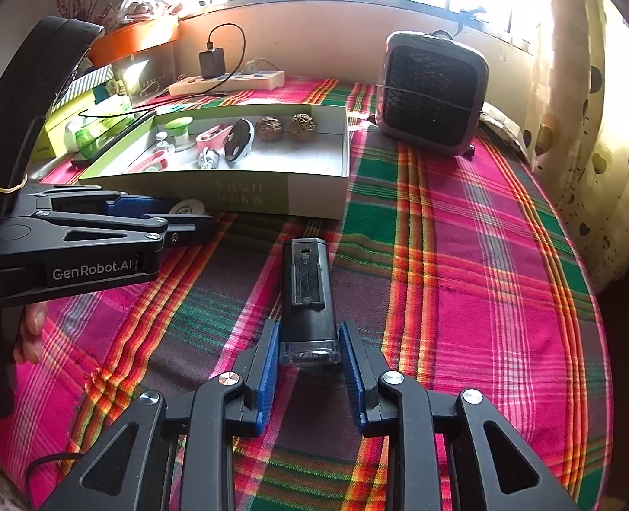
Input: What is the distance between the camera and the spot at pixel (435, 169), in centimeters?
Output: ~24.3 cm
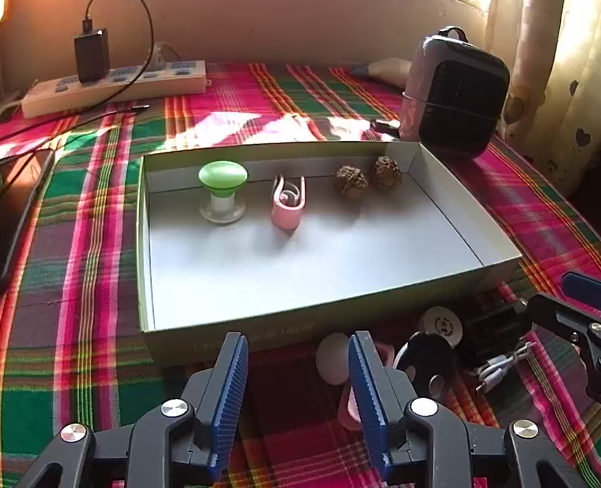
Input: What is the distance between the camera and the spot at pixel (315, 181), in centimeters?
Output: ~28.3 cm
